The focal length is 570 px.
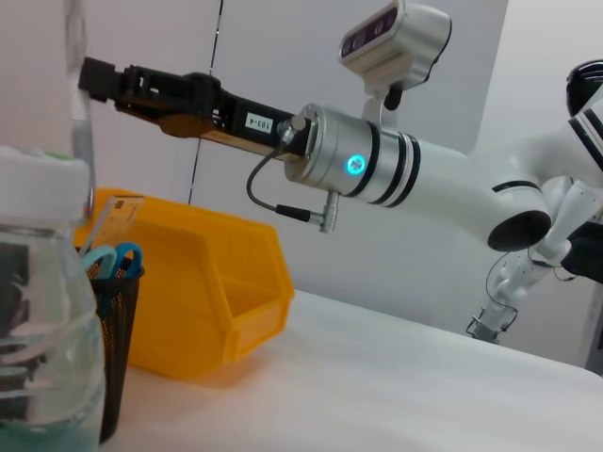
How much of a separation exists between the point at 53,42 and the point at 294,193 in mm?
385

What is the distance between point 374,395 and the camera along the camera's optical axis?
501 millimetres

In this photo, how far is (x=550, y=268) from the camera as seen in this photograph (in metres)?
1.89

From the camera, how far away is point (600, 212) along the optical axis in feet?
6.24

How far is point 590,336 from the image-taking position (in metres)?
1.97

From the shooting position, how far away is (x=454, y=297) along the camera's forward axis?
2410mm

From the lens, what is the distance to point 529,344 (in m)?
2.29

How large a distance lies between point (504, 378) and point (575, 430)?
0.369 feet

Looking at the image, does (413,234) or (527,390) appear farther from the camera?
(413,234)

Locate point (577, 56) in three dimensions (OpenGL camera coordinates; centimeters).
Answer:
(109.5, 67.3, -225.4)

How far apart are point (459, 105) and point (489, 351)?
327 mm

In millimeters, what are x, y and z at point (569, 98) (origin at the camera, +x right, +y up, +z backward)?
(942, 449, -1993)

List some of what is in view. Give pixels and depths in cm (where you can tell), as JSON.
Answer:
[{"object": "yellowish ruler", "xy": [118, 212]}, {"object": "bottle", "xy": [38, 312], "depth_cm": 16.1}]

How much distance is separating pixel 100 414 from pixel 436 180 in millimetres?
330

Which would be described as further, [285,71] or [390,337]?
[285,71]

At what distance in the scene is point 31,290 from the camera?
161 millimetres

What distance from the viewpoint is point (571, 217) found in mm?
1830

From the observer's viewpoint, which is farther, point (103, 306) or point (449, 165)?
point (449, 165)
